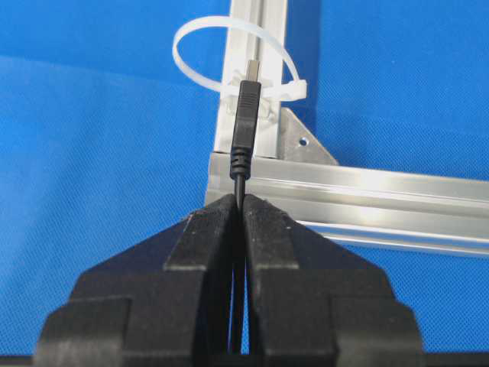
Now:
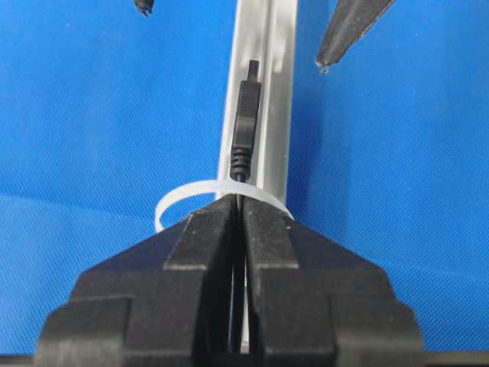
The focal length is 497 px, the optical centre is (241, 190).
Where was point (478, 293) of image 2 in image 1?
[445, 143]
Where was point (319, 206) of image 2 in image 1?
[309, 75]
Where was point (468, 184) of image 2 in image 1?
[439, 60]
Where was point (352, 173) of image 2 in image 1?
[338, 50]
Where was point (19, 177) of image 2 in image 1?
[55, 49]
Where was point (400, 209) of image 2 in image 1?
[379, 78]
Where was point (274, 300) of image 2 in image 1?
on the gripper
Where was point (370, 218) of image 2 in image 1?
[353, 84]
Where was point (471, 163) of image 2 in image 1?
[442, 43]
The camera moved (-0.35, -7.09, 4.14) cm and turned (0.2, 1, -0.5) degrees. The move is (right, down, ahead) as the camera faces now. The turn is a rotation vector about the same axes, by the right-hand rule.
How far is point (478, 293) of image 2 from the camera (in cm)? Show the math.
In image 1: (445, 143)
Lens distortion: small
With the camera's turn undone = (445, 143) rotated by (-0.2, -1, 0.5) degrees = (435, 147)
Shift in y = 147 - 293 = -146 px
Pixels from centre = 147 - 190 = -43 px
Depth = (focal length * move down - pixels from centre * move ahead) / shift = (497 * (-7.09) - (-43) * 4.14) / (-146) = (-3523.73 - (-178.02)) / (-146) = -3345.71 / (-146) = 22.9 cm
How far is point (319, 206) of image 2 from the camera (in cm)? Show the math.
In image 1: (309, 75)
Lens distortion: small
With the camera's turn undone = (309, 75) rotated by (-0.2, -1, 0.5) degrees = (301, 78)
Shift in y = 78 - 206 = -128 px
Pixels from centre = 78 - 190 = -112 px
Depth = (focal length * move down - pixels from centre * move ahead) / shift = (497 * (-7.09) - (-112) * 4.14) / (-128) = (-3523.73 - (-463.68)) / (-128) = -3060.05 / (-128) = 23.9 cm
